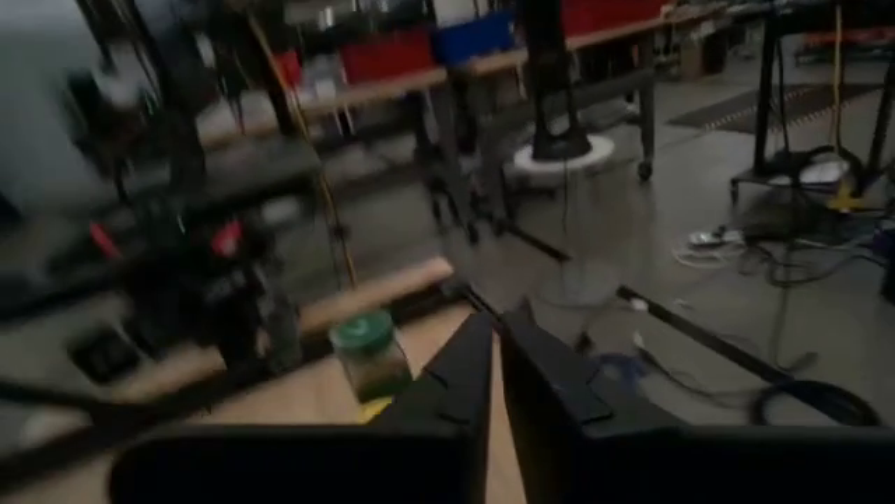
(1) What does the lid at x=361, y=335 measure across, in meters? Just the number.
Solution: 0.042
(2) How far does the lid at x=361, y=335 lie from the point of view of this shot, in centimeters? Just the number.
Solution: 31.8
